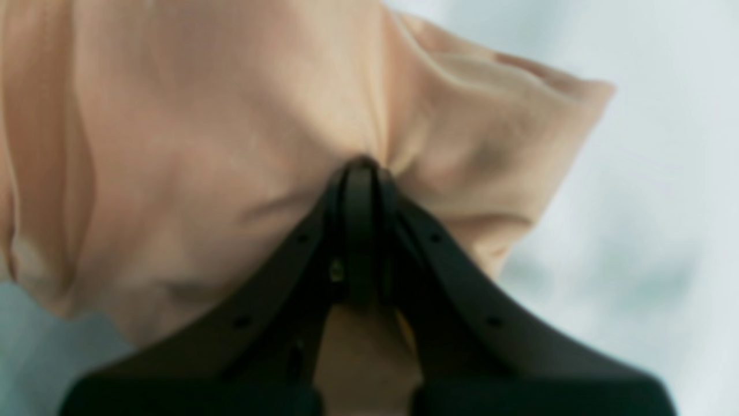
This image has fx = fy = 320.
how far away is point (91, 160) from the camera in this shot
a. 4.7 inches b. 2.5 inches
a
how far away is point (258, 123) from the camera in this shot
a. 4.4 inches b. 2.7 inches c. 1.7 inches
a
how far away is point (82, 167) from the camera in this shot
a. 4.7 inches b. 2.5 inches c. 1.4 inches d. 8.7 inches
a
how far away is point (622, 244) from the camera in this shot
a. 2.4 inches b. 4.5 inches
b
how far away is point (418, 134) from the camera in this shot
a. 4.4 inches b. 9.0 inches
a
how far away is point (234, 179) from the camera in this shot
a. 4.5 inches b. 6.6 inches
a
